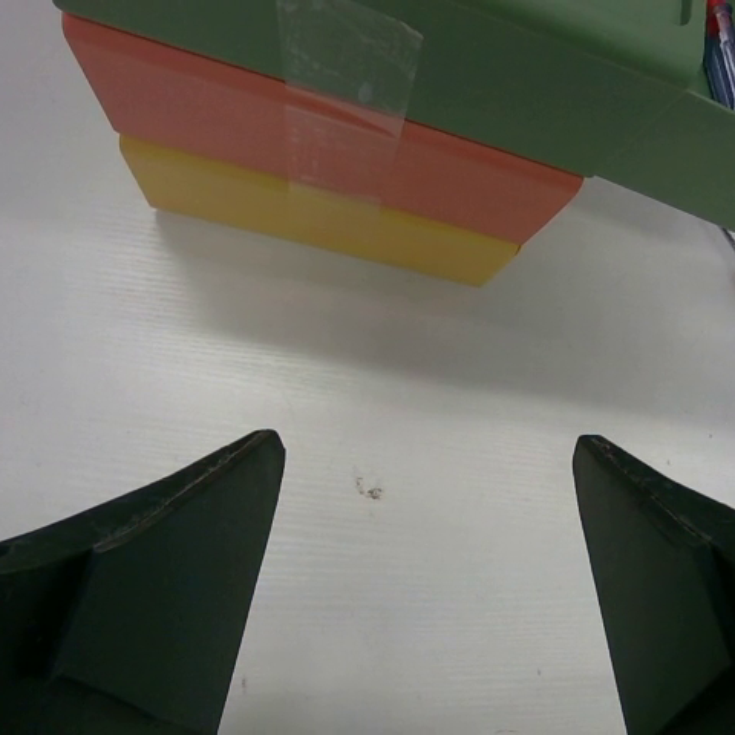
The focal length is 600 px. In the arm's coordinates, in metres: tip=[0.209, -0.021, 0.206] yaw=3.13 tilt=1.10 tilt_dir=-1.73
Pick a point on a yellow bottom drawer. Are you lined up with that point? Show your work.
Yellow bottom drawer: pixel (305, 215)
Spot straight below the gripper: (343, 474)
Error right in the picture ≈ -0.030 m
Error up in the picture ≈ 0.129 m
Picture right, in the arm's axes = (cos(yaw), sin(yaw)) = (cos(3.13), sin(3.13)) = (-1.000, 0.012)
Picture up, in the arm's axes = (-sin(yaw), cos(yaw)) = (-0.012, -1.000)
Move = error right × picture right + error up × picture up = -0.030 × (-1.000, 0.012) + 0.129 × (-0.012, -1.000) = (0.028, -0.129) m
Goal = tip + move = (0.209, -0.021) + (0.028, -0.129) = (0.237, -0.150) m
Length of the move = √(0.028² + (-0.129)²) = 0.132 m
Lined up (within 0.02 m)? 0.132 ≥ 0.02, so no
